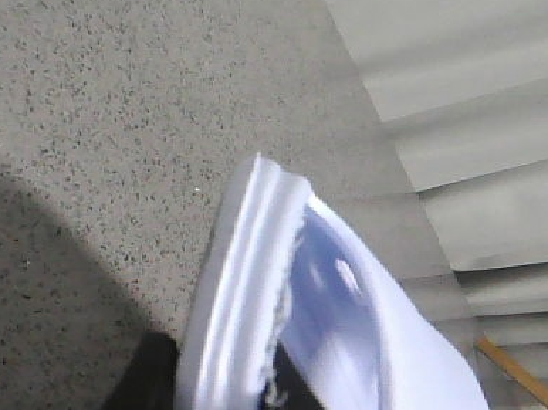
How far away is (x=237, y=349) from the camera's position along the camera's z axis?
0.098m

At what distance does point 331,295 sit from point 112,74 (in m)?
0.188

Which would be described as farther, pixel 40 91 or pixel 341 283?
pixel 40 91

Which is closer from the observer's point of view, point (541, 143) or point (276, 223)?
point (276, 223)

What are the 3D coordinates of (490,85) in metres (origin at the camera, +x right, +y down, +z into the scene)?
(0.208, -0.116, 0.699)

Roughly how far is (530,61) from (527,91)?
0.073 m

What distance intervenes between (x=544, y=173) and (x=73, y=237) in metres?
0.695

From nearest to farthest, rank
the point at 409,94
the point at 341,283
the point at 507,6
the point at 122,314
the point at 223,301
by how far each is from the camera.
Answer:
the point at 223,301
the point at 341,283
the point at 122,314
the point at 507,6
the point at 409,94

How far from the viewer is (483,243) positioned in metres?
0.922

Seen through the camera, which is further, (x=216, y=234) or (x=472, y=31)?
(x=472, y=31)

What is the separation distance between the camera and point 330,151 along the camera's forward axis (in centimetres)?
57.9

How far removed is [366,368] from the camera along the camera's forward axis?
0.166 metres

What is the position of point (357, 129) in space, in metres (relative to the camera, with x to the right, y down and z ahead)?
(0.077, -0.071, 0.664)

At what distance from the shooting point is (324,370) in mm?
168

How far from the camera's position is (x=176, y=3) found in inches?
14.78

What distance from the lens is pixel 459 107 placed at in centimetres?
75.4

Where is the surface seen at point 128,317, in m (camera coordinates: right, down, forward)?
(-0.061, 0.047, 0.291)

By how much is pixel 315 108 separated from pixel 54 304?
13.76 inches

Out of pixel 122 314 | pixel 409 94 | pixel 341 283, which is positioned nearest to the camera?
pixel 341 283

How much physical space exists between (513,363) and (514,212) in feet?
0.939

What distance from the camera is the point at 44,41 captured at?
0.269m

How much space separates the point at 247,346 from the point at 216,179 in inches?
11.43

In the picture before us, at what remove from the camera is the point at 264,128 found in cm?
46.0
